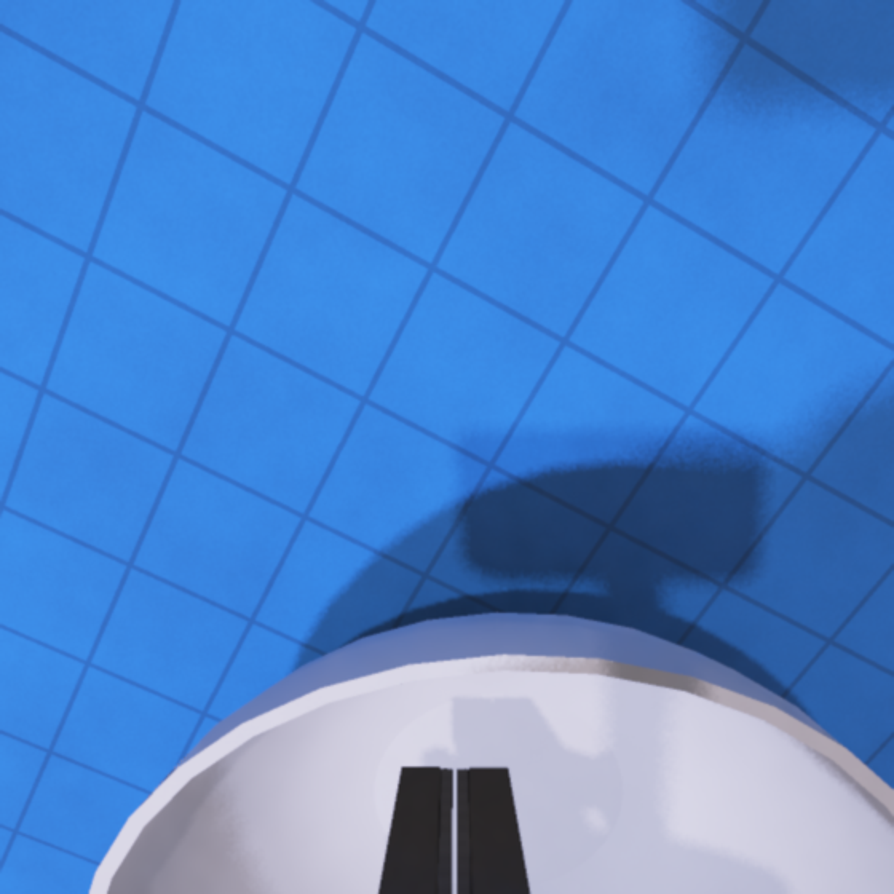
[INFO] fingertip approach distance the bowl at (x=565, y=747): 1.8 inches.
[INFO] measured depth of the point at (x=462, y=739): 7.0 inches.
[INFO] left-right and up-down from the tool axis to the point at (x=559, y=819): Right: 1.2 inches, then down: 2.2 inches.
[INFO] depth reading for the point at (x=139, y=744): 7.3 inches.
